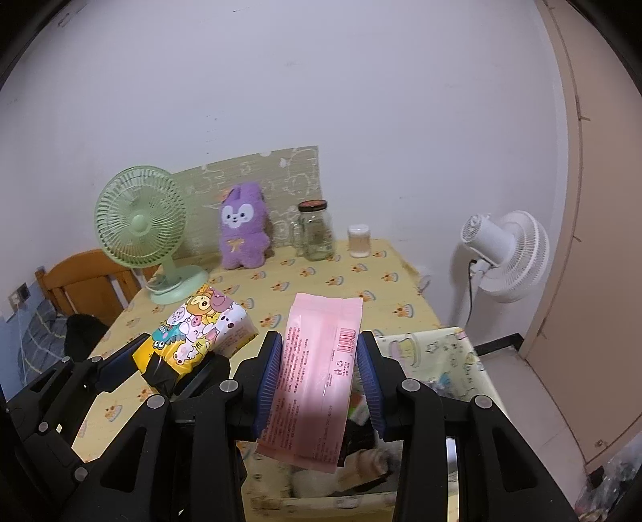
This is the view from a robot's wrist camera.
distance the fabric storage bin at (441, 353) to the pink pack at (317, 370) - 18 cm
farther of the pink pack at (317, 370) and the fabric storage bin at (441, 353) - the fabric storage bin
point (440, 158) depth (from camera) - 60 cm
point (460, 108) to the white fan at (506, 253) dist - 45 cm
